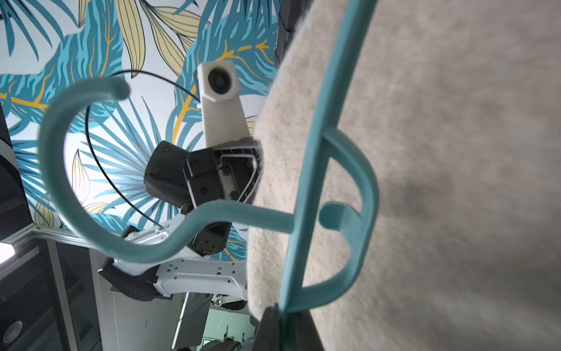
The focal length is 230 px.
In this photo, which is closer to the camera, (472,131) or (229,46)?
(472,131)

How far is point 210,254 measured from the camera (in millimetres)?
351

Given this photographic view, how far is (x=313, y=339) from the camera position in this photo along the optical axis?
72 mm

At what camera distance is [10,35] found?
629mm

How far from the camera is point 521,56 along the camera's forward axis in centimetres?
5.7

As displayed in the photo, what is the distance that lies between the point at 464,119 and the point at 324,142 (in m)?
0.039

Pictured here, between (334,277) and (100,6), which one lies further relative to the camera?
(100,6)

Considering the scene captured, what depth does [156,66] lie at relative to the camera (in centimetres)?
65.1

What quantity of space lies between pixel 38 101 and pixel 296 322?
3.101ft

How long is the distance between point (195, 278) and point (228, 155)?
34.2cm

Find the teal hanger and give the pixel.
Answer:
(246, 215)

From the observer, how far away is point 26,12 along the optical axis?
61.2cm

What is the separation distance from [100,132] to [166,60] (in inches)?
11.40

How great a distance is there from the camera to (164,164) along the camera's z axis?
273mm

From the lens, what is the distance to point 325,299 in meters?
0.081

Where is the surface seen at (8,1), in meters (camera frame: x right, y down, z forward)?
(-0.668, -0.398, 0.605)

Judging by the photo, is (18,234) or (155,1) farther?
(18,234)

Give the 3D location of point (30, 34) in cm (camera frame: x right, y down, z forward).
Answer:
(-64.2, -33.6, 62.7)
